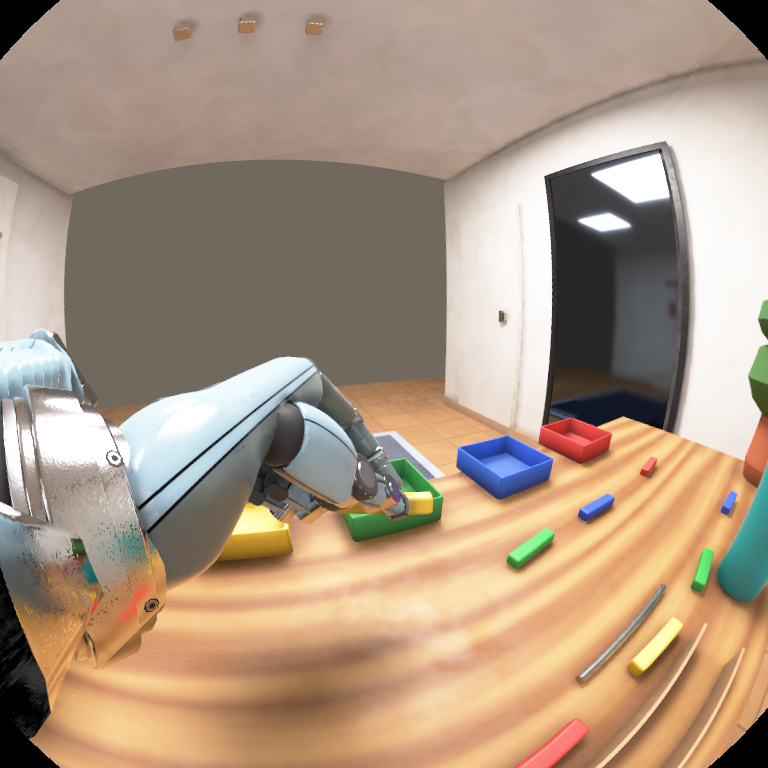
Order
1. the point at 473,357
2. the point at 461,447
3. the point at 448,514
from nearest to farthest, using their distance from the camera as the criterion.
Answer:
the point at 448,514, the point at 461,447, the point at 473,357

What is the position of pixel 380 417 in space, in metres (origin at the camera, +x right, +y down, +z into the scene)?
(-0.036, 0.346, 3.115)

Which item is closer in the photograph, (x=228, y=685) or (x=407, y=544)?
(x=228, y=685)

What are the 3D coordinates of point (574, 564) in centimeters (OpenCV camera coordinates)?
(17.9, 17.0, 21.0)

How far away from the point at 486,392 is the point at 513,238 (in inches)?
56.36

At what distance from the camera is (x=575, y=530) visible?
256 mm

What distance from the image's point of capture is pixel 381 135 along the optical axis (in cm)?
202.7

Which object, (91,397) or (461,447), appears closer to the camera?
(91,397)

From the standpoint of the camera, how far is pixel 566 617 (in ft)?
0.511

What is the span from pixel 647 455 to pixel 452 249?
10.552 ft

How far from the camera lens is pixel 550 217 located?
177.4 cm

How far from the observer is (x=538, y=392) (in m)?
2.228

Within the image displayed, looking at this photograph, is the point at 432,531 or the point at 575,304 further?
the point at 575,304

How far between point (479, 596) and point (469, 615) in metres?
0.022

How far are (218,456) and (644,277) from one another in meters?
2.011

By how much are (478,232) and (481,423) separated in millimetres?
1875

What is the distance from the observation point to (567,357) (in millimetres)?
1861

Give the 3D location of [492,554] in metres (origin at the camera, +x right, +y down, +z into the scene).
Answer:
(0.103, 0.162, 0.244)

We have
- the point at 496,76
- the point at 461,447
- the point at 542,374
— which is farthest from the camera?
the point at 542,374

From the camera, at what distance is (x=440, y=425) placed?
2862 millimetres

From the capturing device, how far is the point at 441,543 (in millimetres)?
267

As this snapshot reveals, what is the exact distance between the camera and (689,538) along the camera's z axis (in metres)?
0.182

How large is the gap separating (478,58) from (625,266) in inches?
61.19
